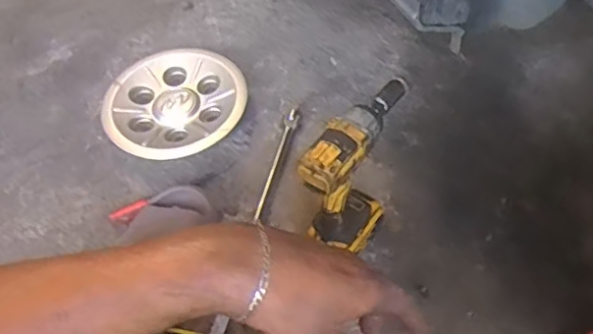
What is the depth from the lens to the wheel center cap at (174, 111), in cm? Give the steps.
Edges: (101, 106), (246, 105)
Physical size across the view ≈ 26.2 cm
Size in pixels = √((246 - 101)² + (106 - 105)²) = 145 px
Focal length ≈ 590 px
Depth = focal length · physical size / size in pixels = 590 · 26.2 / 145 = 106.6 cm
